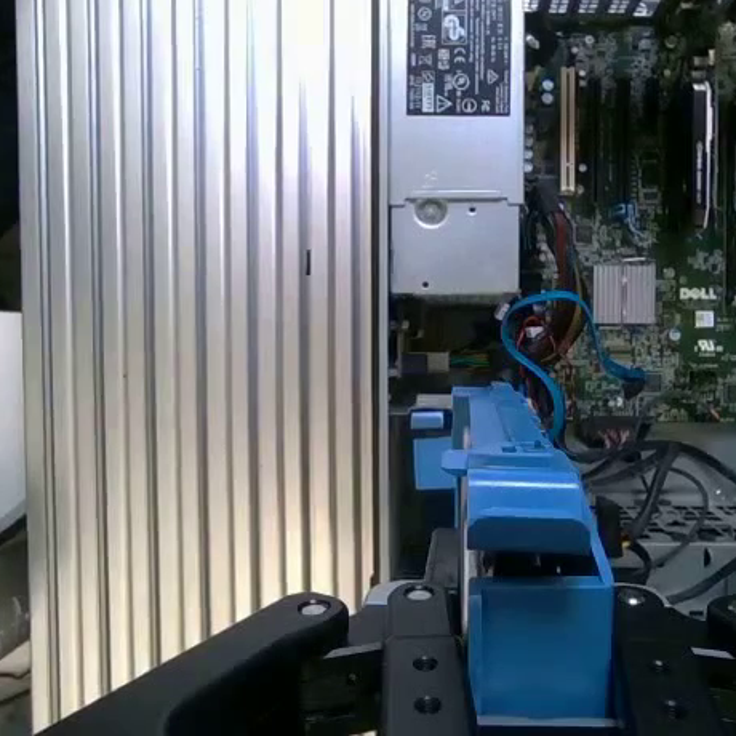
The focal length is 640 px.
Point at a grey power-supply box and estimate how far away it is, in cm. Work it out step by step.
Pixel: (456, 40)
Opposite edges: (389, 132), (522, 132)
Size in pixels = 522 - 389 = 133 px
Actual size ≈ 6.4 cm
Distance = focal length · actual size / size in pixels = 640 · 6.4 / 133 = 30.8 cm
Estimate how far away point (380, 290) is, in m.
0.304
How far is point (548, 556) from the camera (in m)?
0.109
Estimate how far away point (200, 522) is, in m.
0.476
